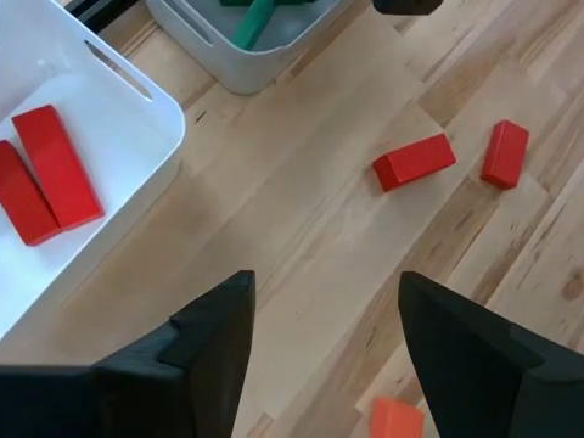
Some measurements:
| far object the point at <192, 117> vs the white bin near <138, 97> | the point at <192, 117> |
| deeper of the point at <516, 251> and the point at <313, 330> | the point at <516, 251> |
| estimated 3D distance, the point at <132, 219> to the white bin near <138, 97> | 9 cm |
| camera range to the point at <318, 335> | 32 cm |
| range to the point at <132, 219> | 28 cm |
